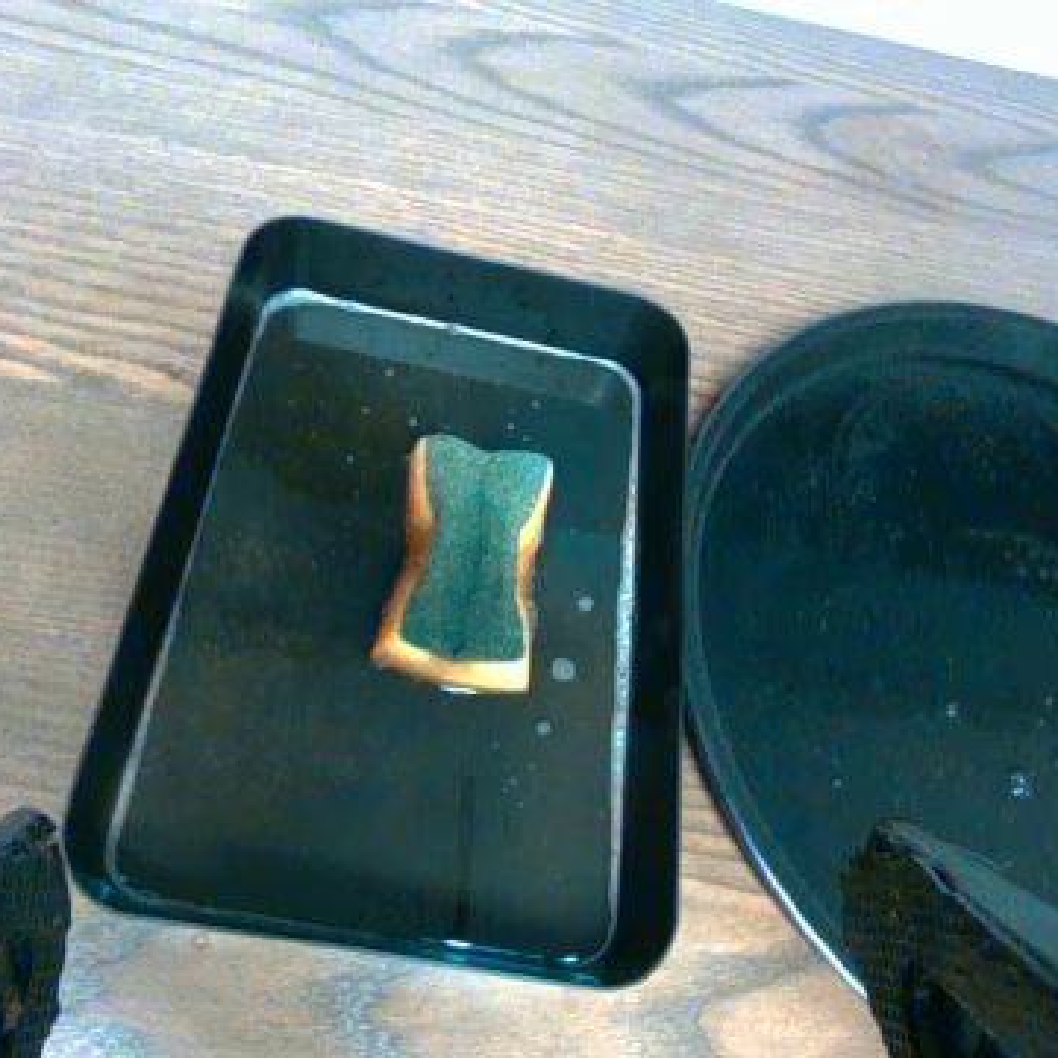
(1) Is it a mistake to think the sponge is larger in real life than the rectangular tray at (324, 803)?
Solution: Yes.
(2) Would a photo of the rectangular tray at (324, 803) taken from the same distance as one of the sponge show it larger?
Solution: Yes.
